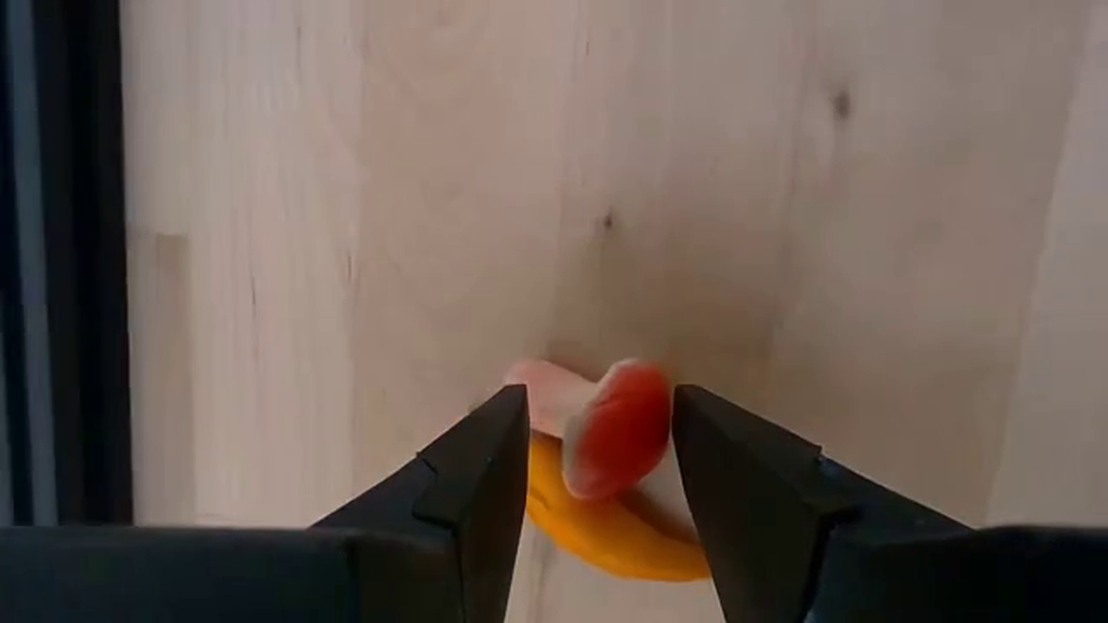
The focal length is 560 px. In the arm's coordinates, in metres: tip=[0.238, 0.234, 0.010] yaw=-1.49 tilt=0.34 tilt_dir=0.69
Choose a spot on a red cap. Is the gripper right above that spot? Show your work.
Red cap: at (644, 416)
Going straight down, the gripper lands at: (610, 414)
Error right in the image ≈ 0.006 m
Error up in the image ≈ 0.000 m
Image right, in the arm's axes = (cos(yaw), sin(yaw)) = (cos(-1.49), sin(-1.49)) = (0.081, -0.997)
Image up, in the arm's axes = (-sin(yaw), cos(yaw)) = (0.997, 0.081)
Move = error right × image right + error up × image up = 0.006 × (0.081, -0.997) + 0.000 × (0.997, 0.081) = (0.000, -0.006) m
Target = tip + move = (0.238, 0.234) + (0.000, -0.006) = (0.238, 0.228) m
Distance to move = √(0.000² + (-0.006)²) = 0.006 m
Lined up (within 0.02 m)? 0.006 < 0.02, so yes
